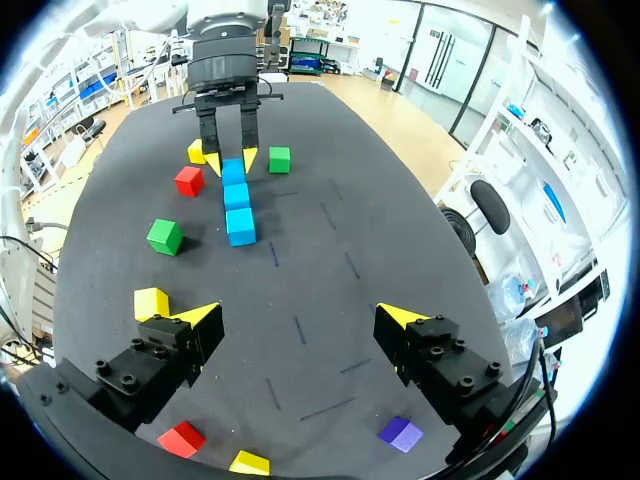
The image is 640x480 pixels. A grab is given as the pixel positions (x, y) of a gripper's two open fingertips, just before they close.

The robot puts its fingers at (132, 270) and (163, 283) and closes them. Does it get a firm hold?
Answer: No

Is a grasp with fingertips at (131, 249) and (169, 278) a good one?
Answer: No

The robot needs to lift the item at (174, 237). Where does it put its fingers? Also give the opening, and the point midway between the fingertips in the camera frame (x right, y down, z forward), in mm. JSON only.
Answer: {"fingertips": [[148, 231], [189, 254]], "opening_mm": 78, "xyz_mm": [-169, 11, 216]}

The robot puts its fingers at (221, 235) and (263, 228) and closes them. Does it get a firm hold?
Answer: Yes

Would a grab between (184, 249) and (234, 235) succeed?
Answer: No

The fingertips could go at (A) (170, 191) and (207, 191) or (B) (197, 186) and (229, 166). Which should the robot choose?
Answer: A

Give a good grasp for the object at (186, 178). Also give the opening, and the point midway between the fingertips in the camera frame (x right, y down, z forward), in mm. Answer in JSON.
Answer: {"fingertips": [[172, 202], [205, 169]], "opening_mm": 76, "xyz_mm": [-172, -71, 270]}

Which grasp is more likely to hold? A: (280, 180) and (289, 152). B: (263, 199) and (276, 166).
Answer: A

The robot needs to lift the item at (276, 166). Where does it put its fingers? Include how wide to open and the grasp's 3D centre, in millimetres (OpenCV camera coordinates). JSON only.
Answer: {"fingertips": [[262, 163], [295, 164]], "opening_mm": 51, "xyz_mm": [-43, -108, 315]}

